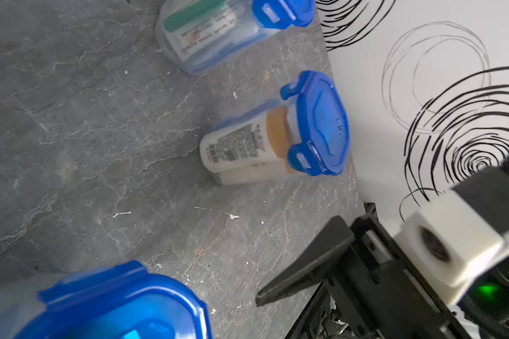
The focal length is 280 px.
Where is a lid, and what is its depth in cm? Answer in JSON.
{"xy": [318, 157], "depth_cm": 23.6}
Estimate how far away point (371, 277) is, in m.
0.204
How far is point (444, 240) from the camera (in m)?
0.128
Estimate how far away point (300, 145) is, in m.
0.232
